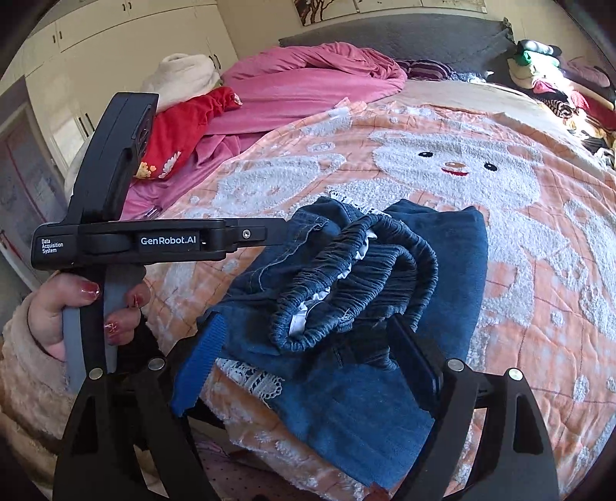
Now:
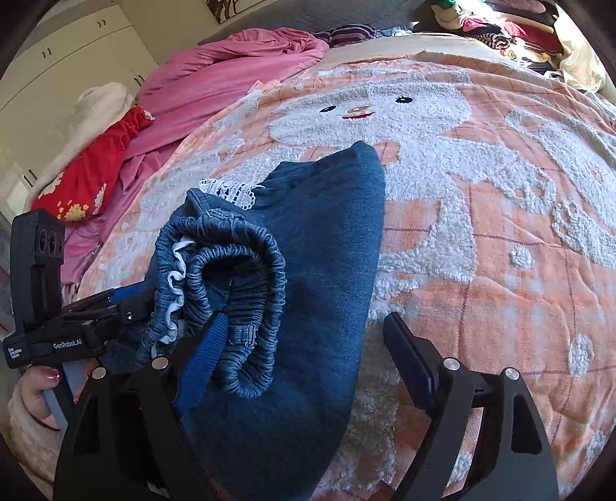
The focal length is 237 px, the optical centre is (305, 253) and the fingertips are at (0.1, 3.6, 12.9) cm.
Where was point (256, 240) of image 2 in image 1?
[425, 257]
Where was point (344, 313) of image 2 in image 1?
[462, 331]
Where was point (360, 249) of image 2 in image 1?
[475, 290]
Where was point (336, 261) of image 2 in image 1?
[457, 295]
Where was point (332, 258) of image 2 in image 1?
[454, 292]
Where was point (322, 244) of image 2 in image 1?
[446, 281]
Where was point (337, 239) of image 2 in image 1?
[458, 281]
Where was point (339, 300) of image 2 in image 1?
[460, 322]
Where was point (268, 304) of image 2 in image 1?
[407, 308]
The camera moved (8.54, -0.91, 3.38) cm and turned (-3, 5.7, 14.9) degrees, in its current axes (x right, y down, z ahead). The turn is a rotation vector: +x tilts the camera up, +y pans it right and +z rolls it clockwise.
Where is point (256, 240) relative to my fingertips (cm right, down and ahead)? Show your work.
In image 1: (425, 257)
Lens distortion: too large to triangulate
Estimated depth ≈ 11.2 cm
Right of the camera = (x - centre x) × depth / focal length = (256 - 305) × 11.2 / 237 = -2.3 cm
Down from the camera = (y - centre y) × depth / focal length = (240 - 253) × 11.2 / 237 = -0.6 cm
From the fingertips = (right, down, depth) - fingertips = (-2.3, -0.6, 11.2) - (0.1, 3.6, 12.9) = (-2.4, -4.2, -1.7) cm
Would the fingertips close on that exact spot? no
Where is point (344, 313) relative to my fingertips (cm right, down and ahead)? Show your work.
In image 1: (462, 331)
Lens distortion: too large to triangulate
Estimated depth ≈ 11.0 cm
Right of the camera = (x - centre x) × depth / focal length = (344 - 305) × 11.0 / 237 = 1.8 cm
Down from the camera = (y - centre y) × depth / focal length = (313 - 253) × 11.0 / 237 = 2.8 cm
From the fingertips = (right, down, depth) - fingertips = (1.8, 2.8, 11.0) - (0.1, 3.6, 12.9) = (1.7, -0.8, -1.9) cm
Would the fingertips close on that exact spot? maybe
